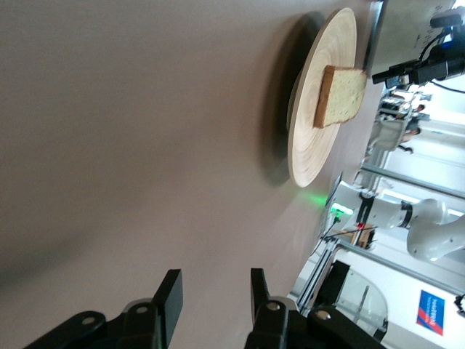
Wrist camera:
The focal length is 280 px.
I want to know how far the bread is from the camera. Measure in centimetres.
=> Its depth is about 48.9 cm.
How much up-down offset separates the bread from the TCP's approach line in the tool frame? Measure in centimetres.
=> That's 19.6 cm up, gripper frame.
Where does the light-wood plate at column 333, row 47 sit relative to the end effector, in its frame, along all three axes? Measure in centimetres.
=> Travel 16.8 cm right, 24.6 cm up and 30.9 cm forward.
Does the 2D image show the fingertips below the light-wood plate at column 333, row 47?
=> Yes.
